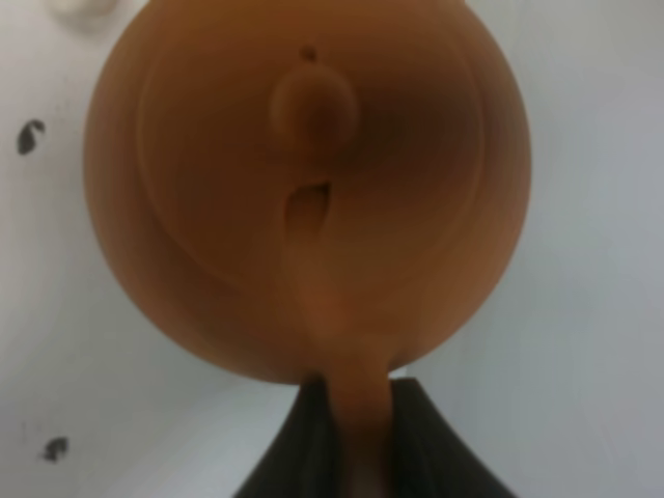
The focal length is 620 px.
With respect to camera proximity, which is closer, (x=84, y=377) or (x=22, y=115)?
(x=22, y=115)

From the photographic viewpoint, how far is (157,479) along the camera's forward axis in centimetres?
21.8

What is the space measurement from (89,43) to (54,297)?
2.61 inches

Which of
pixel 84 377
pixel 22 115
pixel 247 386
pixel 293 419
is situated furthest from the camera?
pixel 247 386

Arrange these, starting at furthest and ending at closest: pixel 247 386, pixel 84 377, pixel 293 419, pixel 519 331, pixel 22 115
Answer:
1. pixel 519 331
2. pixel 247 386
3. pixel 84 377
4. pixel 22 115
5. pixel 293 419

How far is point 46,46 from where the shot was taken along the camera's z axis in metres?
0.15

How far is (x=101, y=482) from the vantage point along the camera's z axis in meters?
0.20

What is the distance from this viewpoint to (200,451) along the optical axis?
0.760 feet

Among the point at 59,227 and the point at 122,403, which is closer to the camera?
the point at 59,227

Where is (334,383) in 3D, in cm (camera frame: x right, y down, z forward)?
(0.1, 2.2, 10.5)

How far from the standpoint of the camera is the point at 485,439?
1.202ft

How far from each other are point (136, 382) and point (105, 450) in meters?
0.02

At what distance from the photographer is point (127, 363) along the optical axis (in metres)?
0.19

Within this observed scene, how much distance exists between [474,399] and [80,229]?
262mm

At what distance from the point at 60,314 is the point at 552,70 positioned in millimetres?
239

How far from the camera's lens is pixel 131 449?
0.20 m

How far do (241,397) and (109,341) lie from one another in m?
0.07

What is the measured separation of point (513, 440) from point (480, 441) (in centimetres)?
1.9

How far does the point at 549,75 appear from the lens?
295 millimetres

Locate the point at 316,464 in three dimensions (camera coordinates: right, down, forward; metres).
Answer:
(-0.002, 0.030, 0.088)

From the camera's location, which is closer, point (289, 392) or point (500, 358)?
point (289, 392)

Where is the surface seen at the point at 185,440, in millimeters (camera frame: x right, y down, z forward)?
(-51, 67, 223)

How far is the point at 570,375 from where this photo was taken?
1.085 feet
